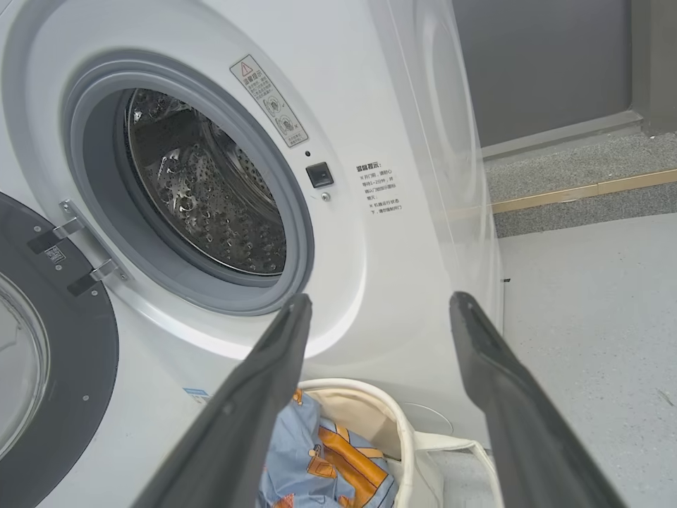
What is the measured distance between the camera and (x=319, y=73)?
0.270 metres

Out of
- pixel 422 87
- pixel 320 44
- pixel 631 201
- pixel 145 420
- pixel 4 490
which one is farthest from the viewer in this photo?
pixel 145 420

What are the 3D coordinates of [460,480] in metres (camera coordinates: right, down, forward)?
(0.181, 0.340, 0.495)

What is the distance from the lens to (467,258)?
1.389 ft

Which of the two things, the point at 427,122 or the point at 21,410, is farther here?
the point at 21,410

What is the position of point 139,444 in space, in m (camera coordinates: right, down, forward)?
(-0.493, 0.476, 0.905)

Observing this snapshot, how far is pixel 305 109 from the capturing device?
308 millimetres

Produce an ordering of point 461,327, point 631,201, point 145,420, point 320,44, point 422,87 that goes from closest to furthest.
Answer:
point 461,327
point 320,44
point 422,87
point 631,201
point 145,420

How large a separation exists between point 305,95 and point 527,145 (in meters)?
1.091

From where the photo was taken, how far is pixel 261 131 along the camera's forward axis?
1.118 ft

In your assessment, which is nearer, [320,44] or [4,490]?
[320,44]

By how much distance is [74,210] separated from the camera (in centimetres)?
52.4

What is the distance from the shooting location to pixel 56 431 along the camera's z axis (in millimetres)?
501

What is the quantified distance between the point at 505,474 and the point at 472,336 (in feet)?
0.094

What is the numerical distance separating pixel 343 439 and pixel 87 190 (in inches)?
18.61

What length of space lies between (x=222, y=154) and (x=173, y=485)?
2.580 feet

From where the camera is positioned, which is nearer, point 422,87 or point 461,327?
point 461,327

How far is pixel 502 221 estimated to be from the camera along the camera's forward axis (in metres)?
0.940

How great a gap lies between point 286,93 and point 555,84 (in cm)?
110.9

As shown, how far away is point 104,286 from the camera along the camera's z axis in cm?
56.2

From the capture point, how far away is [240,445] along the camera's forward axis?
65 millimetres

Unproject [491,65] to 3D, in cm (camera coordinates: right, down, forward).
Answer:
(49.3, -61.6, 106.4)

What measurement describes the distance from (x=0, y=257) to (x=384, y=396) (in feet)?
1.650
